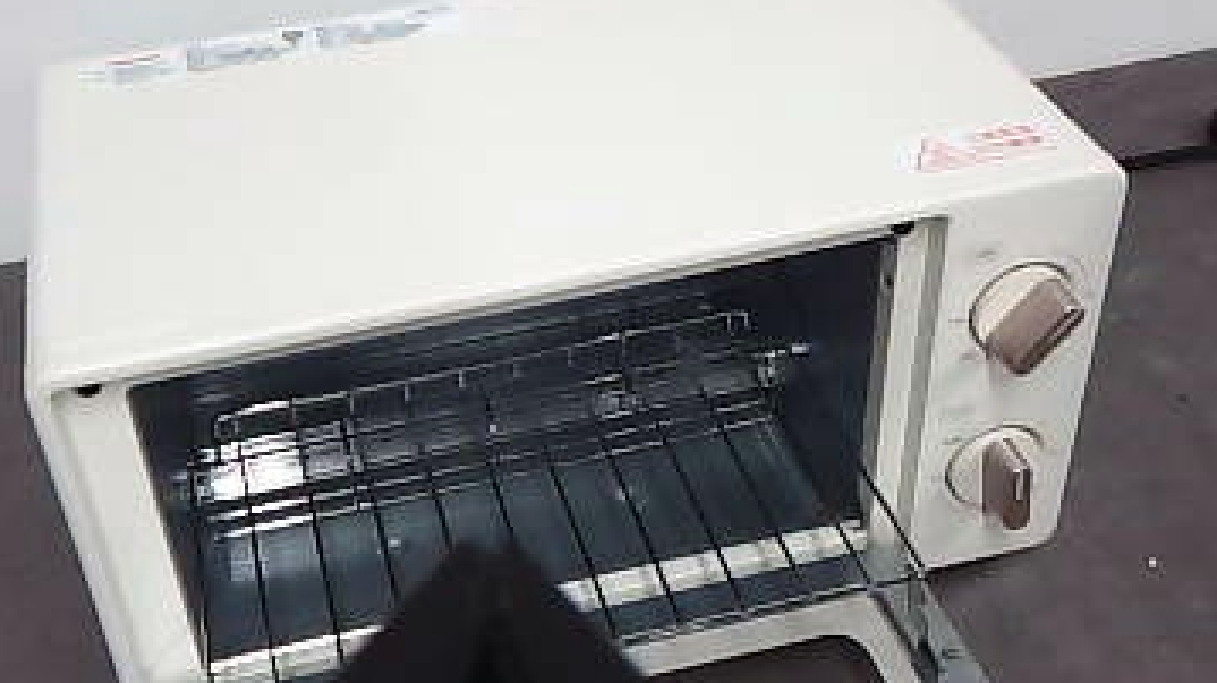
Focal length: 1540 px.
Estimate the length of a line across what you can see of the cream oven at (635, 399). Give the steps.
Actual size ≈ 36.8 cm
Endpoints: (29, 382), (1079, 413)
Size in the image = √((1079 - 29)² + (413 - 382)²) = 1050 px
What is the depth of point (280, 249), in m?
0.498
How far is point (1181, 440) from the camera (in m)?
0.691
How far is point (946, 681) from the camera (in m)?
0.549
